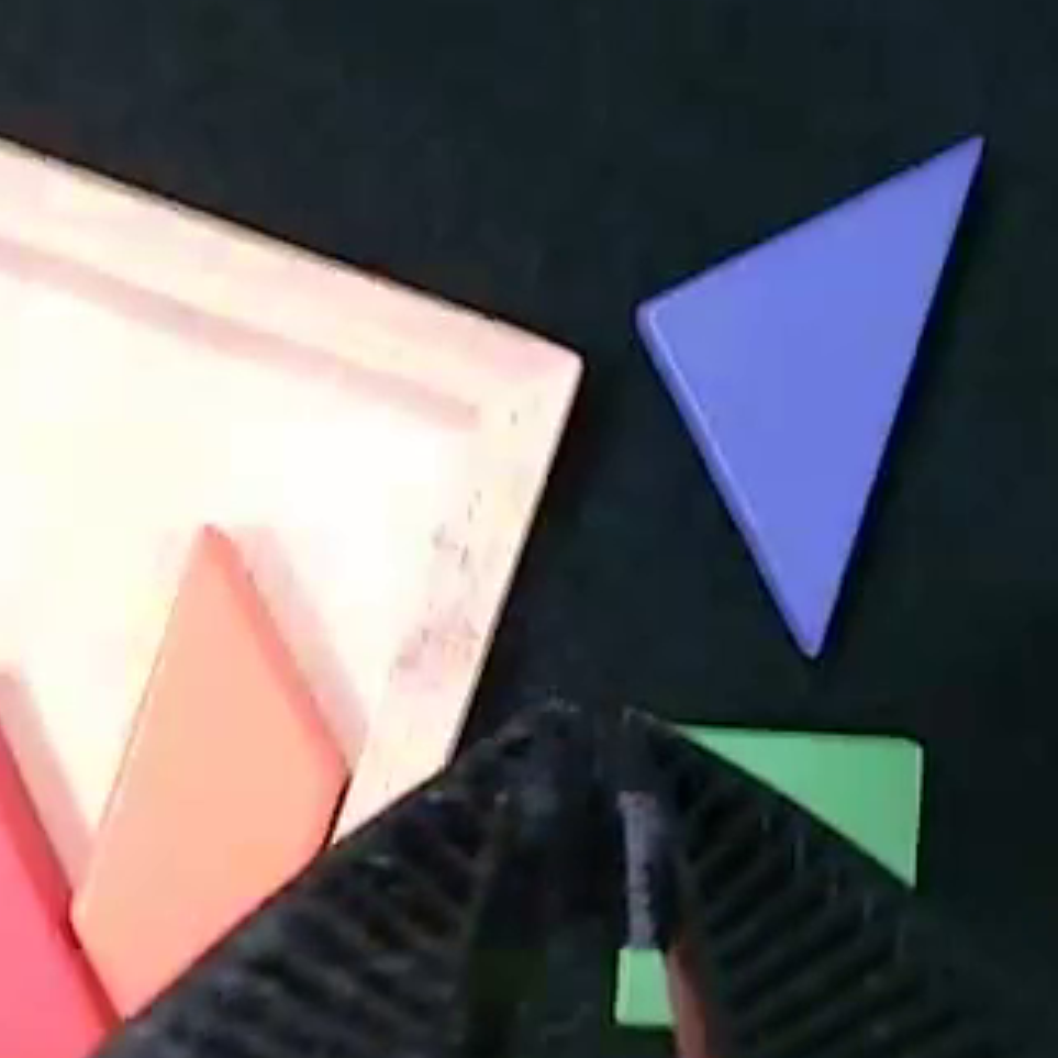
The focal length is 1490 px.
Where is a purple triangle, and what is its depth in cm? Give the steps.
Position in the image: (782, 351)
Endpoints: (642, 315), (899, 398)
Apparent size = √((899 - 642)² + (398 - 315)²) = 270 px
Actual size ≈ 3.3 cm
Depth = focal length × actual size / apparent size = 1490 × 3.3 / 270 = 18.2 cm
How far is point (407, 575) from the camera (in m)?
0.18
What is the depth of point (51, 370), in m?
0.18
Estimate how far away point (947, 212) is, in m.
0.19
